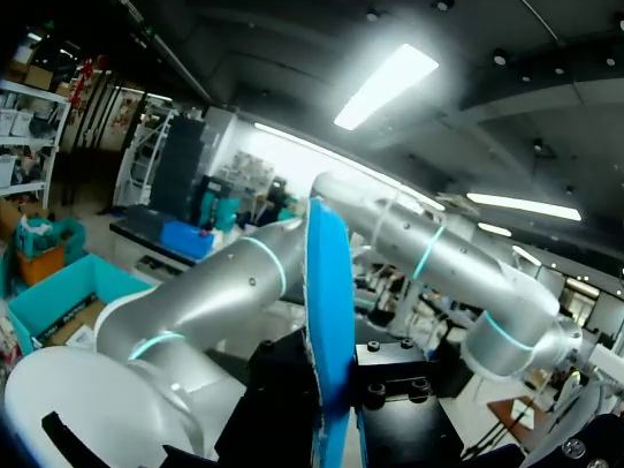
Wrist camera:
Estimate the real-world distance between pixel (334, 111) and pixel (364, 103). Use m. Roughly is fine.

2.0

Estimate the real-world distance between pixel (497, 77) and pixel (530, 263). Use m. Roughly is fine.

5.1

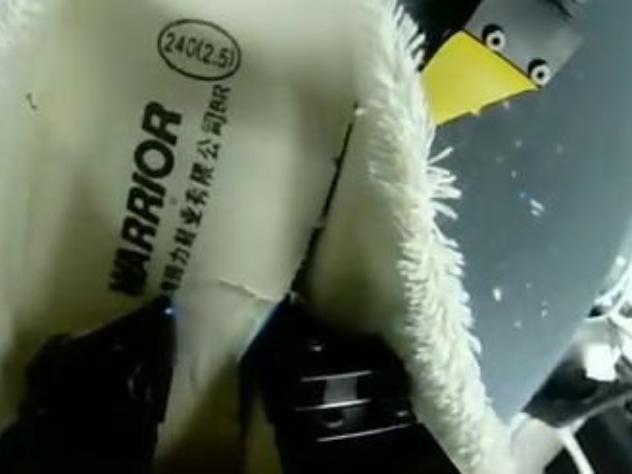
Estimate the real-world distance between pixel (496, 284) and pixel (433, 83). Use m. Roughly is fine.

0.1

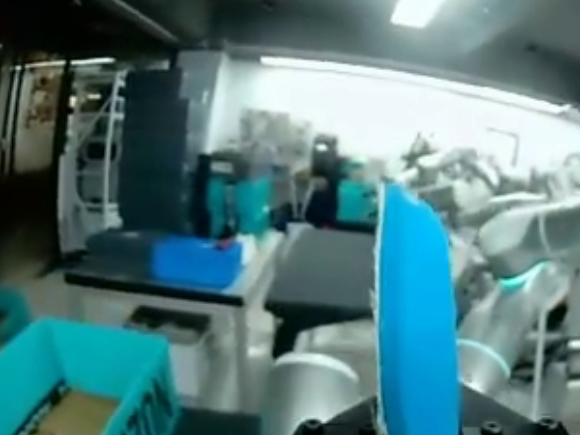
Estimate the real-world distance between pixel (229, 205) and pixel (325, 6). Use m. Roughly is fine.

3.4

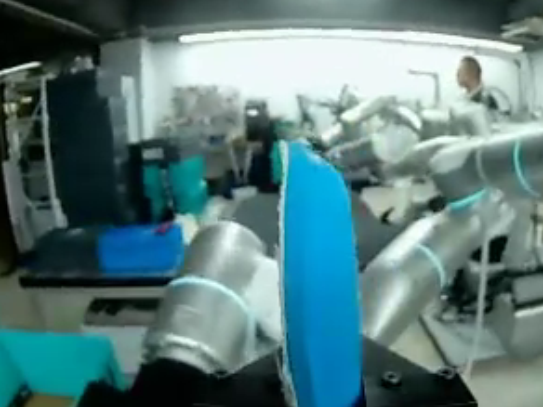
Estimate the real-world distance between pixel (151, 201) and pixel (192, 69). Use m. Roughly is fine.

3.3

